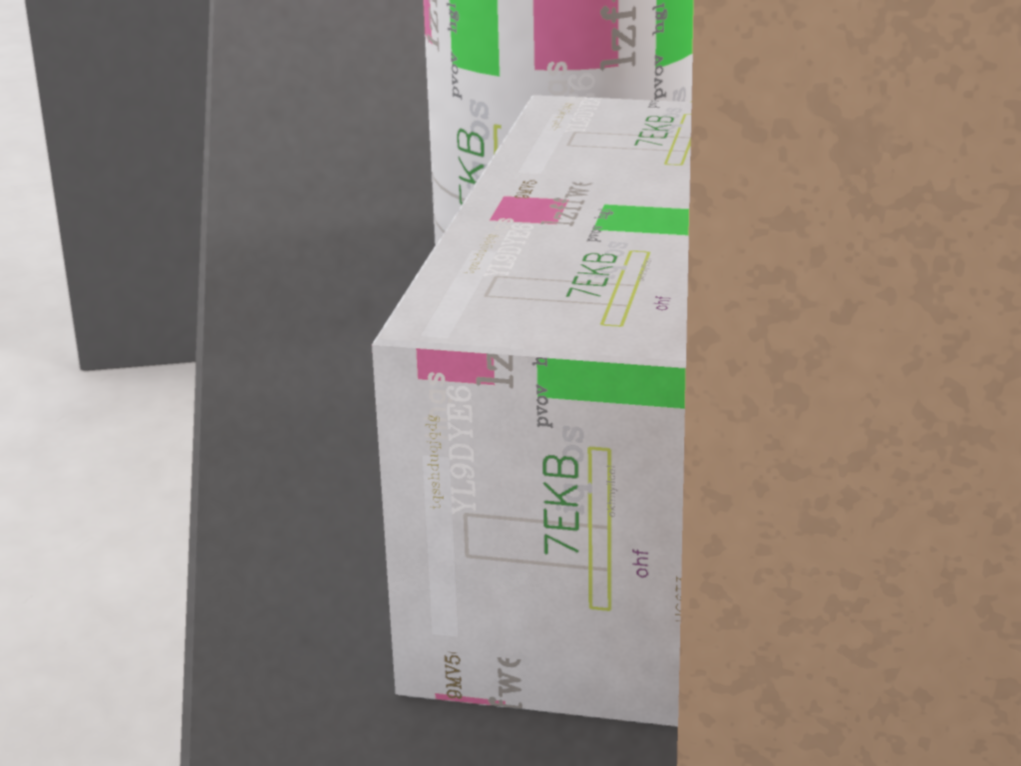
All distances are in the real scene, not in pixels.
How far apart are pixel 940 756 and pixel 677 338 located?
0.090 metres

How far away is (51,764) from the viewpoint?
50.69 inches

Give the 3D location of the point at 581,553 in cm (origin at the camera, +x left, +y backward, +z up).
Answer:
(-1.2, -30.7, -2.9)

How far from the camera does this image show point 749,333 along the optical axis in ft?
0.684

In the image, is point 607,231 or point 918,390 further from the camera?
point 607,231

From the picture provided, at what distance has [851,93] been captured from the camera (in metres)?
0.193

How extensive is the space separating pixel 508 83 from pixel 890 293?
0.264 m

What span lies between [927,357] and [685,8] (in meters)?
0.270

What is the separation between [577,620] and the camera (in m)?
0.314

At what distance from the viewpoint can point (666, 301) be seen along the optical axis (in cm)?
30.8

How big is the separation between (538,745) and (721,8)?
163 millimetres

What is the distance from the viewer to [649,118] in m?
0.393

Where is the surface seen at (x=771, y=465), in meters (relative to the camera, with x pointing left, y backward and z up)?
(-0.031, -0.216, -0.010)

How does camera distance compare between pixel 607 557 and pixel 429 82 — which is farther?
pixel 429 82

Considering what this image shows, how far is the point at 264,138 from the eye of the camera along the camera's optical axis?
1.989ft

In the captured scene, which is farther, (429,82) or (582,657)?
(429,82)

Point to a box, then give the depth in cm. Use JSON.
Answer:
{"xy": [545, 423], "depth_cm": 29.7}

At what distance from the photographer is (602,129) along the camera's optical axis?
38.7cm
